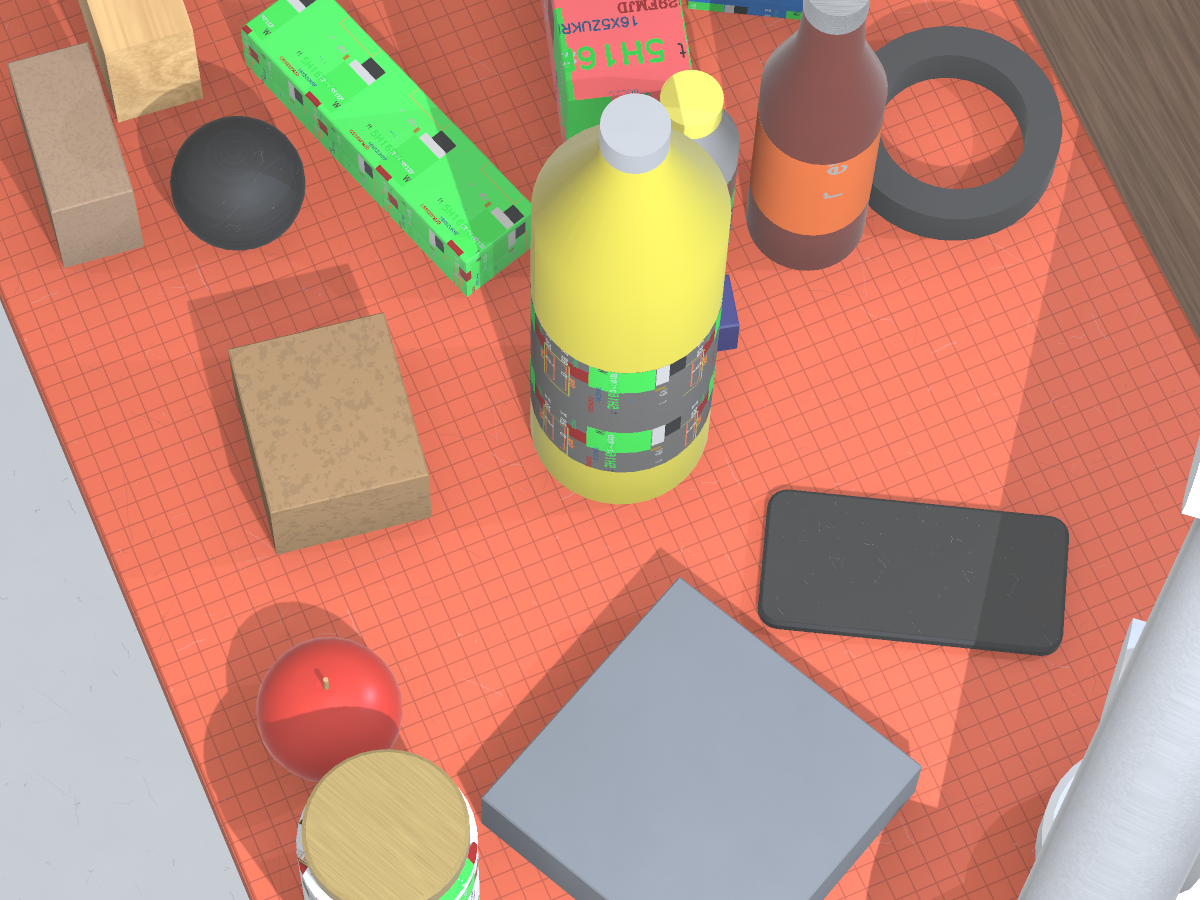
Checking: how far is the box at pixel (390, 138) from my camera right now, in meters?
Answer:
Measured from the camera, the box at pixel (390, 138) is 1.98 m away.
What's the depth to the bottle at pixel (816, 138), in meters?
Answer:
From where the picture was taken, the bottle at pixel (816, 138) is about 1.88 m away.
What is the depth value of pixel (279, 200), in meters?
Answer:
Pixel (279, 200) has a depth from the camera of 1.96 m.
Tell me how far into the scene the phone at pixel (914, 572) sits, measured from the camera. [meters]
Answer:
The phone at pixel (914, 572) has a depth from the camera of 1.93 m.
is pixel (420, 245) further away than 4 m from cam
Answer:
no
